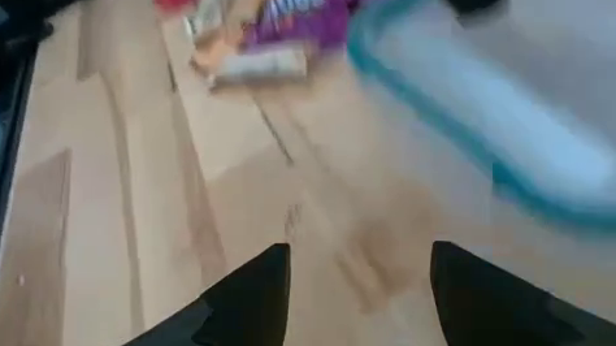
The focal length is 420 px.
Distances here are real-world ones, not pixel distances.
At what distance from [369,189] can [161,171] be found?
0.130 m

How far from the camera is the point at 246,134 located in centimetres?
24.1

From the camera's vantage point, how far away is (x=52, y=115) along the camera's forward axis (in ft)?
1.146

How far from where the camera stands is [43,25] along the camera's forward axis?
1.613 ft

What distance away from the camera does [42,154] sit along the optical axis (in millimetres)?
316

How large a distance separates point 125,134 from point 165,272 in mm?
128

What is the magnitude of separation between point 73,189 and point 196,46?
0.135m

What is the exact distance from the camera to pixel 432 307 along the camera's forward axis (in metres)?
0.144

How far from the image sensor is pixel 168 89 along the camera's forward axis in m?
0.305

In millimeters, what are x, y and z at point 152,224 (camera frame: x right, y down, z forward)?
(-81, 27, 225)

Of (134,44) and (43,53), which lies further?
(43,53)

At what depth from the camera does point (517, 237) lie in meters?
0.148

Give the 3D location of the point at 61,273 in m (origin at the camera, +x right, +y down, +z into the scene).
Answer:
(-0.131, 0.054, 0.227)

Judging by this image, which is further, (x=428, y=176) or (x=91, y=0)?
(x=91, y=0)

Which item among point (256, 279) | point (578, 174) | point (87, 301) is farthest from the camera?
point (87, 301)

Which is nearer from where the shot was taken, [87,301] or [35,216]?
[87,301]

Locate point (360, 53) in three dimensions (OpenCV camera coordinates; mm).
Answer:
(30, -68, 243)

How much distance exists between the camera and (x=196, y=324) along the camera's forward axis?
6.4 cm

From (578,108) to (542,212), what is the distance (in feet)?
0.173

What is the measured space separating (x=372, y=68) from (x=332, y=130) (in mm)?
47

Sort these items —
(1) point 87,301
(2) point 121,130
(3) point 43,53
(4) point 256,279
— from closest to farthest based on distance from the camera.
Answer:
(4) point 256,279 → (1) point 87,301 → (2) point 121,130 → (3) point 43,53

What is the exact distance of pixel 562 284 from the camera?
0.132 metres
